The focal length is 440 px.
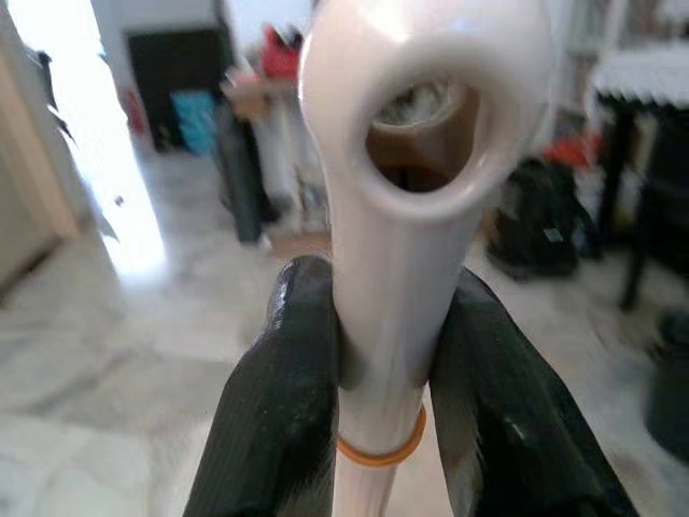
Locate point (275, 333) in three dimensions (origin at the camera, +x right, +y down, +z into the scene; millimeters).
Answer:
(-11, 11, 65)

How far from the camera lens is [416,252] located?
0.207ft

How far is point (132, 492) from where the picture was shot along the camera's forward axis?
37.42 inches

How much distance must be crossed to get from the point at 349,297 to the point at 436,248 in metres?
0.018

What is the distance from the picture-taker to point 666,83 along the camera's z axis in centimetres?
117.5

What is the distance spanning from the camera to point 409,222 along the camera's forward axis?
0.197ft

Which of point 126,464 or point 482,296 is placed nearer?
point 482,296

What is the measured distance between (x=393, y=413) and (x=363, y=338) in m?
0.026

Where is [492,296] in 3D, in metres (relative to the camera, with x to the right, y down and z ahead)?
(0.027, 0.008, 0.084)

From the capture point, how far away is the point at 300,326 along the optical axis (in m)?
0.066

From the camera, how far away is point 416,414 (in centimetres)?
9.9

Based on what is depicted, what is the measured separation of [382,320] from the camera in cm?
7.2

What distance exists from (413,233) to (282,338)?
24 mm

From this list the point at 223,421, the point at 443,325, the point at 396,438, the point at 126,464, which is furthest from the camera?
the point at 126,464

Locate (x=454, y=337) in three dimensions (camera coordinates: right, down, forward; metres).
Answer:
(0.017, 0.013, 0.072)

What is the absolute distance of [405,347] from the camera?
0.077m

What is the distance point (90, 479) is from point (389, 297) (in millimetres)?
1189

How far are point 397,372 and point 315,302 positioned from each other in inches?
0.88

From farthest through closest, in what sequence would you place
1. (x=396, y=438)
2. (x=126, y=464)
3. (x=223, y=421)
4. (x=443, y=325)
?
(x=126, y=464)
(x=396, y=438)
(x=443, y=325)
(x=223, y=421)

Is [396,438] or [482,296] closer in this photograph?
[482,296]

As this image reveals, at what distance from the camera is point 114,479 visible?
97.8 centimetres

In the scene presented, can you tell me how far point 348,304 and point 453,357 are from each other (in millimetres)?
19

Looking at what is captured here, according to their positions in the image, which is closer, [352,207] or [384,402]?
[352,207]
